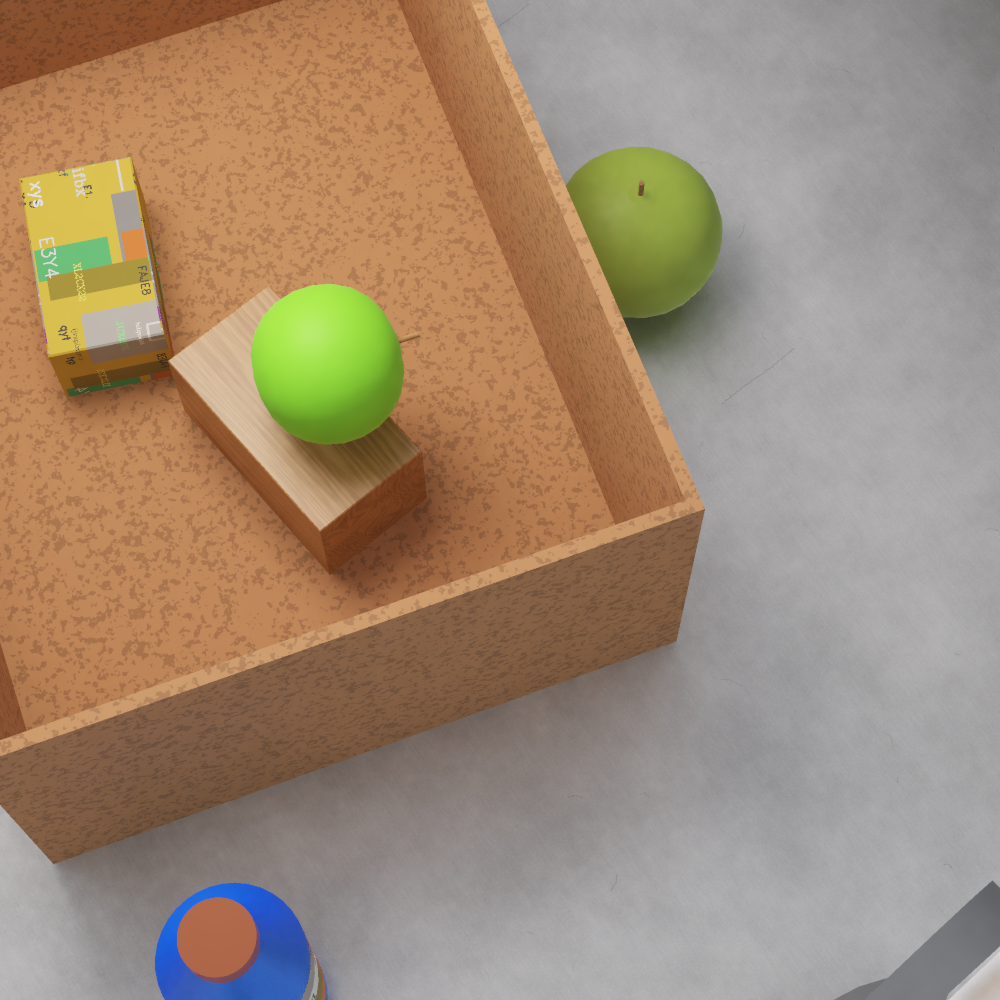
Let me know the depth of the box at pixel (97, 277). Report lengths in cm.
105.4

Tell me the distance from the viewpoint to the block at pixel (286, 466). Report lengths in cm.
100.6

what is the distance from camera to pixel (27, 313) minus the distance to the bottle at pixel (236, 949)
Report lengths in cm.
26.0

Depth to pixel (971, 946), please. Report lengths in cm.
76.3

